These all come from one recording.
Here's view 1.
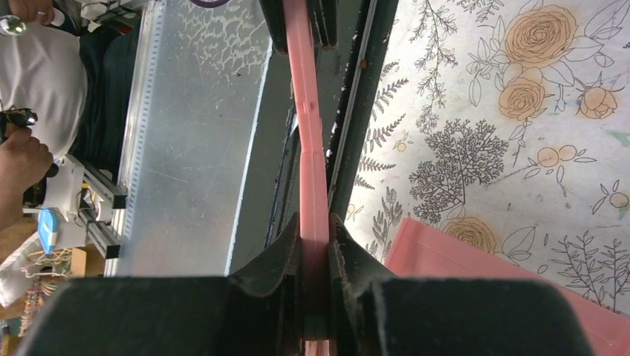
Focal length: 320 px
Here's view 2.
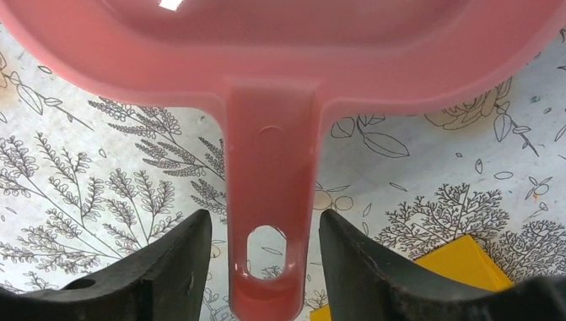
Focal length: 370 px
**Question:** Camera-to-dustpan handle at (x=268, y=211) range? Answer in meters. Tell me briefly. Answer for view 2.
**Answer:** About 0.119 m from the camera.

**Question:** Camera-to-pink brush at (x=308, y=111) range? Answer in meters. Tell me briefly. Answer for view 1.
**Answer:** Depth: 0.117 m.

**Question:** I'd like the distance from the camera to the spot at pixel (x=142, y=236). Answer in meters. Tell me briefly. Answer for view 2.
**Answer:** Roughly 0.169 m.

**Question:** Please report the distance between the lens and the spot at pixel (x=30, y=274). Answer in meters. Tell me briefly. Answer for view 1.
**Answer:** Around 2.284 m.

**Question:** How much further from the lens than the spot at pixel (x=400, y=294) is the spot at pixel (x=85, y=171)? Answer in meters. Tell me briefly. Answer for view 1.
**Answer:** It's 0.770 m deeper.

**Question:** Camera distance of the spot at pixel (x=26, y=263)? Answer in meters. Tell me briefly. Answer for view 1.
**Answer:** 2.200 m, roughly.

